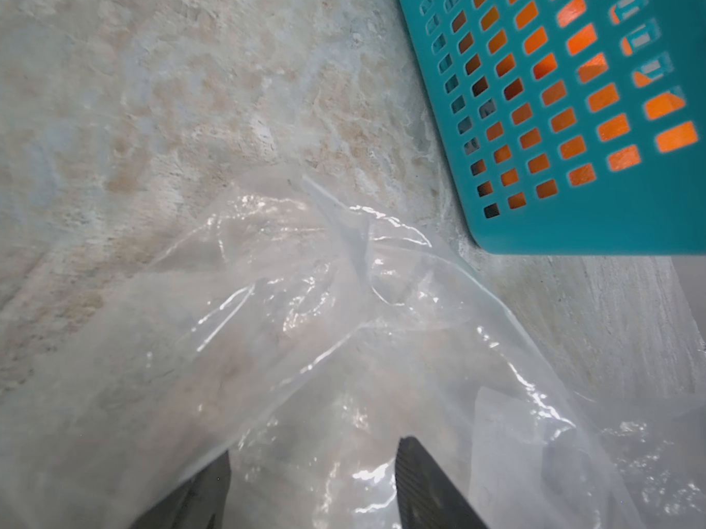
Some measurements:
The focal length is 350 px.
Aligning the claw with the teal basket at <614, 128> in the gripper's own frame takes 105 millimeters to the right and 69 millimeters up.
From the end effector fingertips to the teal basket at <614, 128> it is 140 millimeters.
